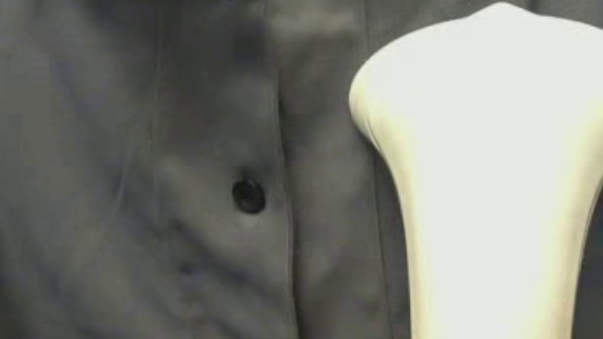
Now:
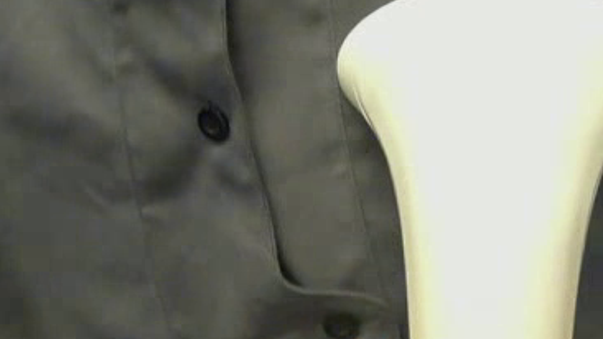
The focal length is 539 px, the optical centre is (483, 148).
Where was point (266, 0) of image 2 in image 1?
[325, 286]
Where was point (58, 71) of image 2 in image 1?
[119, 304]
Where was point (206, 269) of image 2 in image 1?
out of view
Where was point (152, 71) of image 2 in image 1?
[218, 328]
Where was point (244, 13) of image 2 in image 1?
[305, 296]
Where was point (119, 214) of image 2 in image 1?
out of view
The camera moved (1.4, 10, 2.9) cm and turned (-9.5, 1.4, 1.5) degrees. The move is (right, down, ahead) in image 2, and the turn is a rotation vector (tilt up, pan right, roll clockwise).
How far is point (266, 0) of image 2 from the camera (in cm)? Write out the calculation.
Match in image 1: (325, 286)
Lens distortion: too large to triangulate
Estimated depth ≈ 19.5 cm
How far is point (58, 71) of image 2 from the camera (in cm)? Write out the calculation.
Match in image 1: (119, 304)
Lens distortion: too large to triangulate
Estimated depth ≈ 19.5 cm
